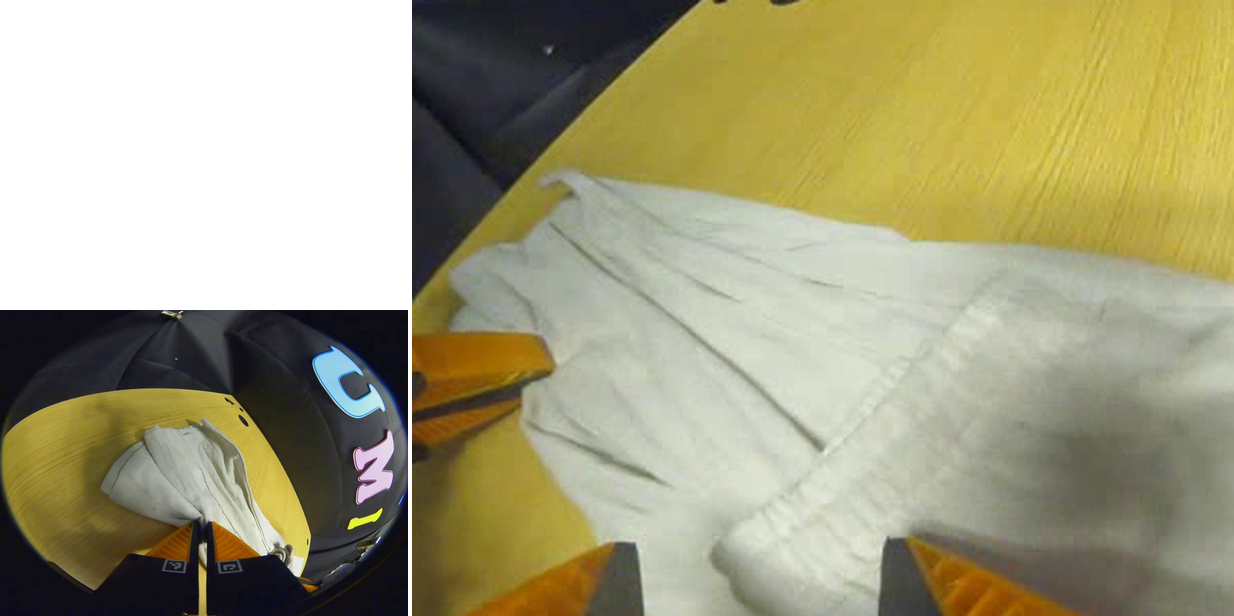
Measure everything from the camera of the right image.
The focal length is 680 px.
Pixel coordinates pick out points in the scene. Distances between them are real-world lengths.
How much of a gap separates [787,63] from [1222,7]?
0.326m

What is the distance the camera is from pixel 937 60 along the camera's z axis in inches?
15.40

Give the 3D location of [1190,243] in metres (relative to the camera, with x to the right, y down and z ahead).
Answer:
(0.153, -0.028, 0.242)

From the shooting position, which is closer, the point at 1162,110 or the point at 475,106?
the point at 1162,110

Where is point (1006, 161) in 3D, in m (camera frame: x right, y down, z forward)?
(0.094, -0.082, 0.315)

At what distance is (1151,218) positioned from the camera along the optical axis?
10.15 inches

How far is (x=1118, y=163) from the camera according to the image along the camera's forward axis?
281 millimetres

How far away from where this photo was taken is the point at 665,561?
23.3cm

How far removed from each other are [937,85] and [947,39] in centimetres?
5.7

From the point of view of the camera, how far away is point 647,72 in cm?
61.3

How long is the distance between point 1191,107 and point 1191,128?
1.8 centimetres

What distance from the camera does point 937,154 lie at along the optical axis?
1.115 ft

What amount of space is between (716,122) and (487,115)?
57.6cm

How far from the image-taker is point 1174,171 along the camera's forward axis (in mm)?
263

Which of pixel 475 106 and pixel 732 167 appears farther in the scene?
pixel 475 106

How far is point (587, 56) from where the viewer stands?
32.94 inches

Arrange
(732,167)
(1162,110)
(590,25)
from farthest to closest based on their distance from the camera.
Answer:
1. (590,25)
2. (732,167)
3. (1162,110)

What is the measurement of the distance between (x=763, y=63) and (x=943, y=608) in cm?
48.3

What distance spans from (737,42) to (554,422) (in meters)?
0.416

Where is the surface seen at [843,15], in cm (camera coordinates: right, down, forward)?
(2.1, -26.9, 48.9)

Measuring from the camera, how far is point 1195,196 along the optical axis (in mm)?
252

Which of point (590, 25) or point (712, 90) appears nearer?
point (712, 90)

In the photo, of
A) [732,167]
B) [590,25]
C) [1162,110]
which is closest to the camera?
[1162,110]
